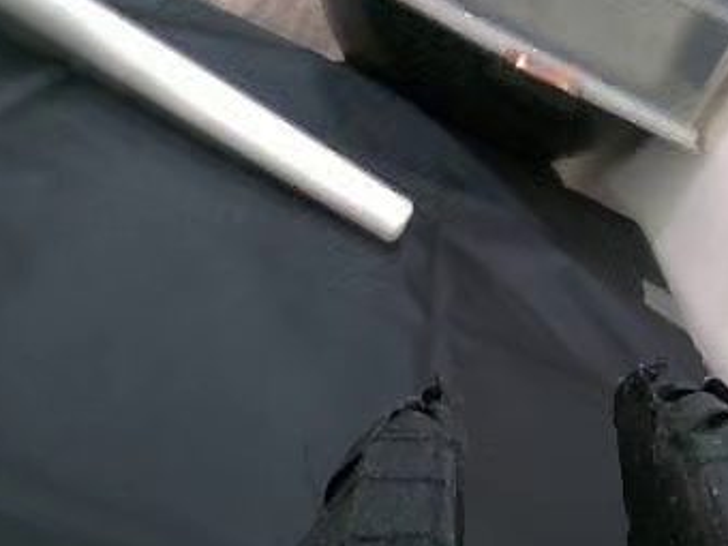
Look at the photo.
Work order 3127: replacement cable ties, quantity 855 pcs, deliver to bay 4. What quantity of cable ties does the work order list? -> 855 pcs
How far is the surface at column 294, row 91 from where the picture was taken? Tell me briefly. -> Around 0.589 meters.
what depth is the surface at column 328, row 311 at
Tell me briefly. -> 0.375 meters or so.
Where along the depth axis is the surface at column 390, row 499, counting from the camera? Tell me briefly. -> I'd say 0.075 meters.
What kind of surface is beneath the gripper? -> Dark, slightly wrinkled fabric
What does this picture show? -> A close-up from a gripper's camera shows two dark, worn gripper fingers above dark fabric, with a white rod-like object lying on it and a dark object with a pale rim at the upper right.
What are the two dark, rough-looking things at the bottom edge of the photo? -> The gripper's fingers
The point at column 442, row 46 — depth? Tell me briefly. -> It's 0.641 meters away.
